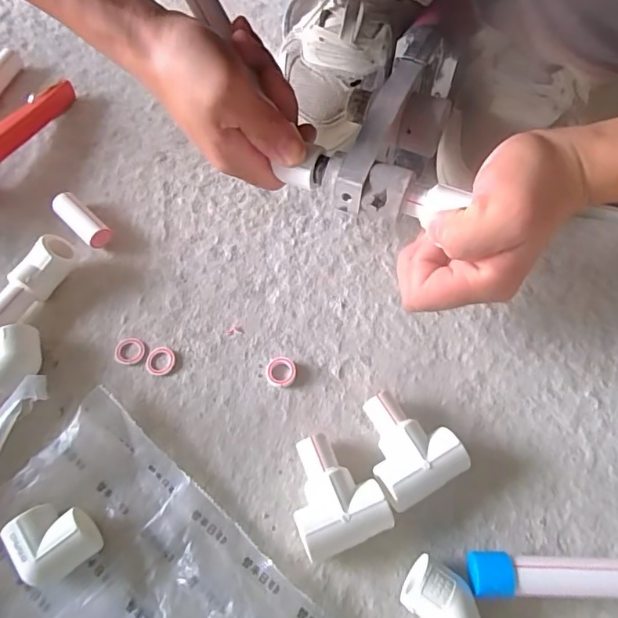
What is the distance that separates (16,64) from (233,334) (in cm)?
37.6

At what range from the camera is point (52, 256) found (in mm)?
358

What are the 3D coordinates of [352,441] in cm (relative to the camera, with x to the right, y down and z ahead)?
(2.9, 8.9, 33.3)

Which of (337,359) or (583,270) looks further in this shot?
(583,270)

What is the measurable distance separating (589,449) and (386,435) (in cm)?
13.9

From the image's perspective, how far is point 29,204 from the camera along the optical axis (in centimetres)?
42.4

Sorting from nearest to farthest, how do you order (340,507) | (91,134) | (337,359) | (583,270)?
(340,507) → (337,359) → (583,270) → (91,134)

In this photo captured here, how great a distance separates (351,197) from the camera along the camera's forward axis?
325 millimetres

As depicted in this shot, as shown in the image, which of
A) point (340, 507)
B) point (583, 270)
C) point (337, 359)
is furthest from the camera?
point (583, 270)

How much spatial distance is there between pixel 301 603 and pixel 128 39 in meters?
0.34

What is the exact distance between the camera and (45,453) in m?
0.32

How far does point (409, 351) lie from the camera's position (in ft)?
1.19

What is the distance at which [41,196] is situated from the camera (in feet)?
1.41

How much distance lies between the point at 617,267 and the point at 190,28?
1.178ft

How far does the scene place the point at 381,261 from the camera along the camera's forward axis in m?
0.40

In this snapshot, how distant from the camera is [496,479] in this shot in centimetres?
32.3

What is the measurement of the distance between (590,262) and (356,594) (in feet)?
1.00

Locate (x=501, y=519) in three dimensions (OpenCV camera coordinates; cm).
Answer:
(12.1, 13.2, 31.2)

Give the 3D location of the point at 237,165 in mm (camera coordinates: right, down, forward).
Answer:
(-47, -95, 327)

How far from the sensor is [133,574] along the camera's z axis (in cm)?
29.1

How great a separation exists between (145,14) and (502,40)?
0.27 meters

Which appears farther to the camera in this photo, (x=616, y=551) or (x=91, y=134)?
(x=91, y=134)

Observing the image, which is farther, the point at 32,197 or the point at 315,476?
the point at 32,197
